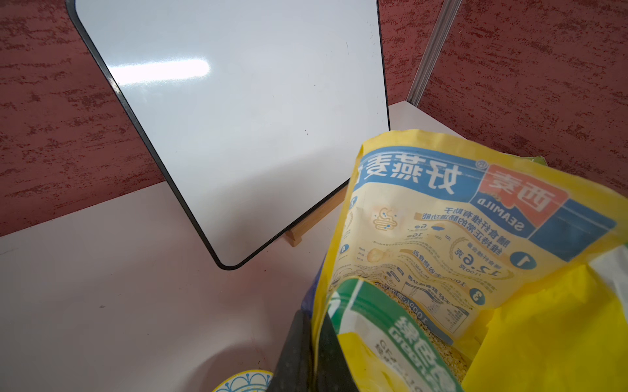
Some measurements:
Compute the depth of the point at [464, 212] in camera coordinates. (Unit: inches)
About 5.8 in from the camera.
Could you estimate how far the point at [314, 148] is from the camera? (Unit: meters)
0.357 m.
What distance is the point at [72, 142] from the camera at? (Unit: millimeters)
Estimated at 352 mm.
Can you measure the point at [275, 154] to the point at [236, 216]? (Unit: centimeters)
Straight line: 9.5 cm.
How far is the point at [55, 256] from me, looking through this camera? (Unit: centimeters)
Close to 34.8 cm.
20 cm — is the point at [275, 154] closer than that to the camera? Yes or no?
No
